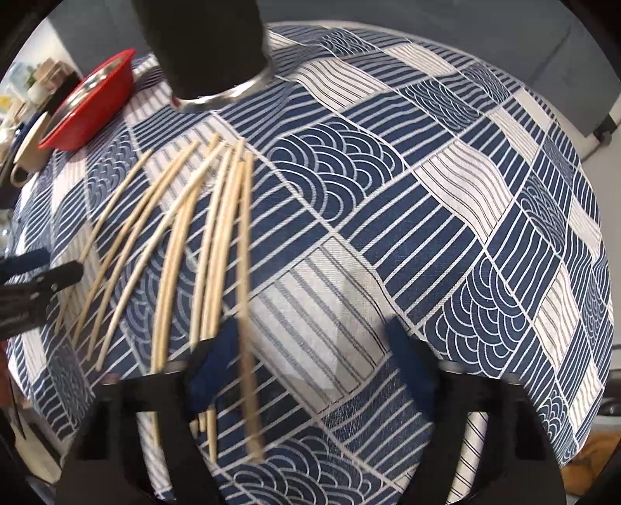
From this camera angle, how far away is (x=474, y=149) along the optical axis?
0.155 meters

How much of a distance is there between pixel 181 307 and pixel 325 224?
0.327 feet

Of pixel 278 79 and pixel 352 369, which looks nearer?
pixel 352 369

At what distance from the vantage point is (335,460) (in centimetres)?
10.1

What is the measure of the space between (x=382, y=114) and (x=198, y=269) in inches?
7.08

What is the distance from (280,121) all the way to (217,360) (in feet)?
0.544

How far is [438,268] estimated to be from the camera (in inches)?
5.12

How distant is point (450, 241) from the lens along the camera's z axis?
0.440 feet

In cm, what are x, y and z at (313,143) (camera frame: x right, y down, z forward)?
(0.3, -8.1, 15.4)

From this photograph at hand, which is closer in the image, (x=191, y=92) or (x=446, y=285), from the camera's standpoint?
(x=446, y=285)

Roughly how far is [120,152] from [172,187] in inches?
4.04

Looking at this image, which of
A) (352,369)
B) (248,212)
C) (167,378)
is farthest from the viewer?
(248,212)

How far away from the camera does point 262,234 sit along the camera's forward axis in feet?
0.449

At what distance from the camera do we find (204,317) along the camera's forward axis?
4.83 inches

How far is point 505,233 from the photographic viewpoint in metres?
0.135

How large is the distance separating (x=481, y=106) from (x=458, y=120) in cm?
6.7

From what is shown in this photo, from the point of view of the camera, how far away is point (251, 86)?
0.170m

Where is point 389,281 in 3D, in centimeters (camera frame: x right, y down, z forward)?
(4.5, 1.3, 12.9)

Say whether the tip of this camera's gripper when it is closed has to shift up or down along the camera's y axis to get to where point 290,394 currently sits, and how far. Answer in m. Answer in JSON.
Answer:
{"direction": "down", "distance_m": 0.036}

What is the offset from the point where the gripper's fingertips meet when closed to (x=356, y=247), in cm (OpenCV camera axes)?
(2.5, -4.3, 0.5)

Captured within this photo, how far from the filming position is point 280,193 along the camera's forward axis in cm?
14.4

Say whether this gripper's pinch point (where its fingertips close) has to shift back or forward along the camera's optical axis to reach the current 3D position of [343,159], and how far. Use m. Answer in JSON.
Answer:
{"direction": "forward", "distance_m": 0.021}

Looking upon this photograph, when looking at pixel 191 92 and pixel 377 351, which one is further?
pixel 191 92

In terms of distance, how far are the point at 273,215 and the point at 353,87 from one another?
14.8cm

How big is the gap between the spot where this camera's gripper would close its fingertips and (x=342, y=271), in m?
0.034

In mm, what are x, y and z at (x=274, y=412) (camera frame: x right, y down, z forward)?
(-20, 84, 110)

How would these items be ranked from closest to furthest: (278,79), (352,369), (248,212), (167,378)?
1. (167,378)
2. (352,369)
3. (248,212)
4. (278,79)
